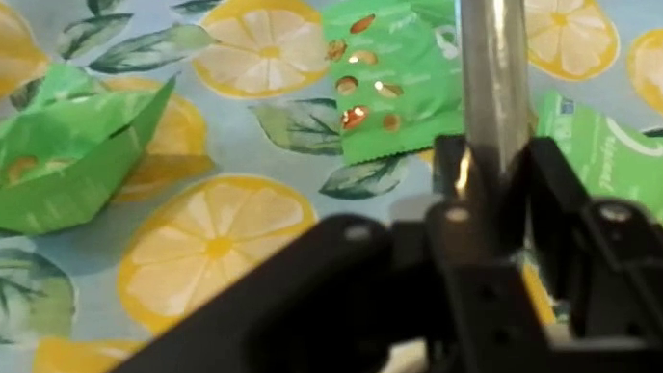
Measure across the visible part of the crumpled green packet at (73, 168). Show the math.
Physical size: about 5.0 cm
Edge pixels: (13, 117), (109, 199)
Apparent size = sqrt((109 - 13)^2 + (199 - 117)^2) = 126 px
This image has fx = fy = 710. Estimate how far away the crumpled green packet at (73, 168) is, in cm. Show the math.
Distance from the camera = focal length * physical size / apparent size = 710 * 5.0 / 126 = 28.2 cm
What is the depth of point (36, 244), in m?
0.281
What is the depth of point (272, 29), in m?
0.378
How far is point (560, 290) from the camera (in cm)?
14.0
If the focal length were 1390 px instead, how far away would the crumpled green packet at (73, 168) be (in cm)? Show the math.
Distance from the camera = focal length * physical size / apparent size = 1390 * 5.0 / 126 = 55.2 cm
